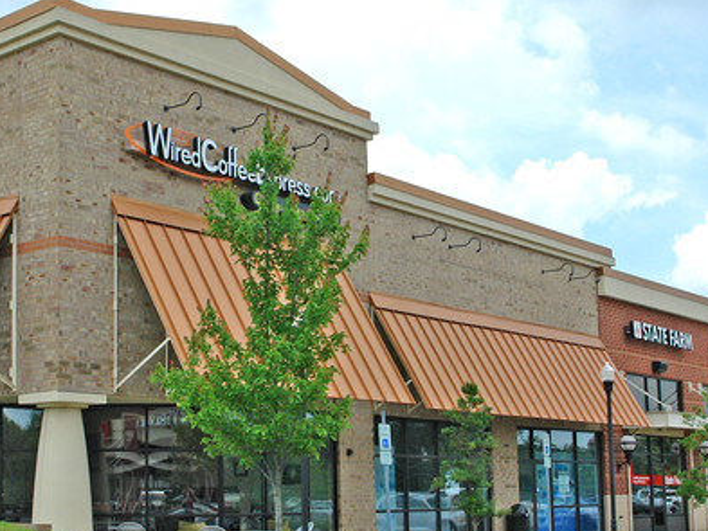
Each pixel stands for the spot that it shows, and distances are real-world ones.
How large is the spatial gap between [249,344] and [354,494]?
8.29 m

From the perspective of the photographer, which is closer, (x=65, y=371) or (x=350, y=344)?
(x=65, y=371)

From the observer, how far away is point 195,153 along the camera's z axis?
2300 cm

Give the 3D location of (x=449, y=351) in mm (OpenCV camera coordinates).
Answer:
(2249, 2059, 27804)

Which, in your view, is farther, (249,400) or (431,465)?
(431,465)

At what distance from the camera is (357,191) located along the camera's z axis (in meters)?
27.3

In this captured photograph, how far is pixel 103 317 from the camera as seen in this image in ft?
67.8

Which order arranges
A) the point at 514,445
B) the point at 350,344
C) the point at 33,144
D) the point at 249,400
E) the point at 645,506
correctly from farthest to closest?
the point at 645,506, the point at 514,445, the point at 350,344, the point at 33,144, the point at 249,400

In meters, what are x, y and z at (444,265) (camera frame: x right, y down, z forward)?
(2.28, 0.00, 29.98)

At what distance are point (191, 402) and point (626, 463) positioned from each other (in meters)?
21.0

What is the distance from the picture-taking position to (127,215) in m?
21.2

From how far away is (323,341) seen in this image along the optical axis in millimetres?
18032

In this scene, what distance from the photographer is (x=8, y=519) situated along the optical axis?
21.1 meters

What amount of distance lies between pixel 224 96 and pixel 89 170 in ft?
13.9

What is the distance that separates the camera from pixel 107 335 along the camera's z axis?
67.9 ft

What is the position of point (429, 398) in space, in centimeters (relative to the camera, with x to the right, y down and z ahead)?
(165, 294, 2568)

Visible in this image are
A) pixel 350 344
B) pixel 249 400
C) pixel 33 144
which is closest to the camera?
pixel 249 400

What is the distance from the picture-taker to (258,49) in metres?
25.1

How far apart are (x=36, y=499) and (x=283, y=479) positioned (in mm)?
5020

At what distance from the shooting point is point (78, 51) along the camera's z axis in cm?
2101

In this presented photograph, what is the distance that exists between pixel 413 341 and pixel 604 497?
1076 cm

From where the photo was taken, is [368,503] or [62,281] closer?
[62,281]

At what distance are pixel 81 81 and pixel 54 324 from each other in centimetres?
454
